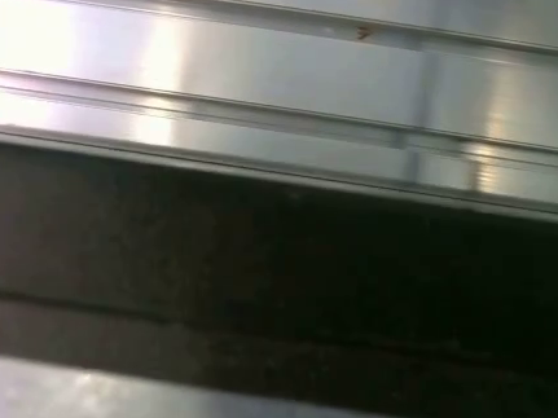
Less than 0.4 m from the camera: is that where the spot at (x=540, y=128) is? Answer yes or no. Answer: Yes.
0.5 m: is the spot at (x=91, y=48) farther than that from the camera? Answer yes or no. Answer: No.
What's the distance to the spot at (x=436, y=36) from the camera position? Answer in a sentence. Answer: From the viewpoint of this photo, the spot at (x=436, y=36) is 0.211 m away.
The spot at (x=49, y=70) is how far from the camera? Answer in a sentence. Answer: By my estimate, the spot at (x=49, y=70) is 0.210 m from the camera.
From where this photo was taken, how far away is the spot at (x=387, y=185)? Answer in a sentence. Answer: Relative to the camera, the spot at (x=387, y=185) sits at a depth of 0.215 m.
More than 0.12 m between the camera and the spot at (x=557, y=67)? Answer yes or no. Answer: Yes.
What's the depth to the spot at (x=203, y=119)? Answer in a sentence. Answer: In camera coordinates, the spot at (x=203, y=119) has a depth of 0.213 m.
